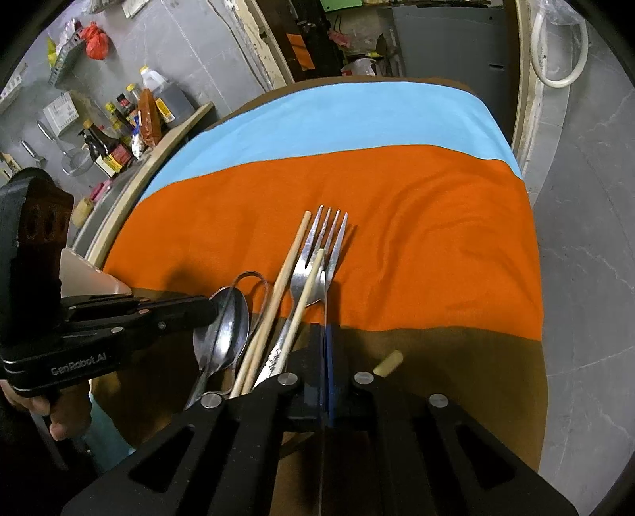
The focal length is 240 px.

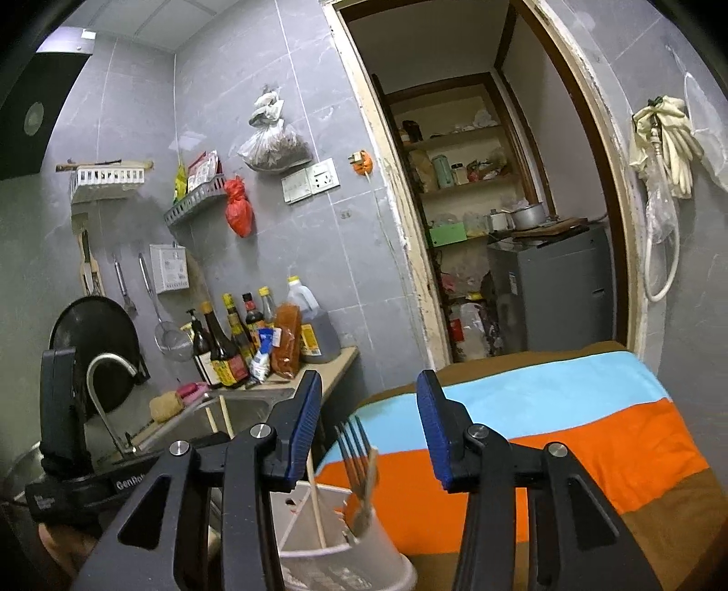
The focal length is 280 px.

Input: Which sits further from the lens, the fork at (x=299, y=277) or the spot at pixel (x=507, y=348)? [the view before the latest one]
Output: The fork at (x=299, y=277).
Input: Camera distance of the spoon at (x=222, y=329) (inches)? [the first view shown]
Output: 5.7 inches.
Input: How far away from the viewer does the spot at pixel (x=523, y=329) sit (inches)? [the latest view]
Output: 43.2 inches.
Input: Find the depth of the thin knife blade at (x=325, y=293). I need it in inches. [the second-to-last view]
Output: 5.8 inches.
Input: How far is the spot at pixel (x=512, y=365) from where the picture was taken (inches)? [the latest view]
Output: 17.4 inches.
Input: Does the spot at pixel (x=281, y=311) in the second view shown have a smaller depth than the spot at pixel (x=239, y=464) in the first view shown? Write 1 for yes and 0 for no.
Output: 0
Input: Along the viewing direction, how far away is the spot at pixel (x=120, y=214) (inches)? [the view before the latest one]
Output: 15.2 inches.
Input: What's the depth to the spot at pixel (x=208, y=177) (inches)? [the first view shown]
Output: 10.0 inches.
